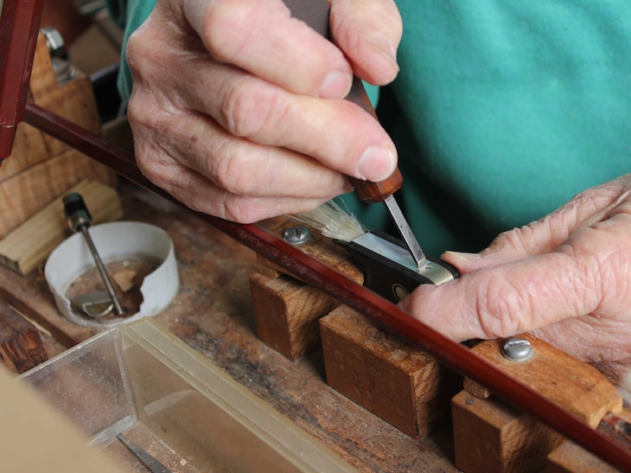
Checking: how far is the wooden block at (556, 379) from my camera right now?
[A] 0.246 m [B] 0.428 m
B

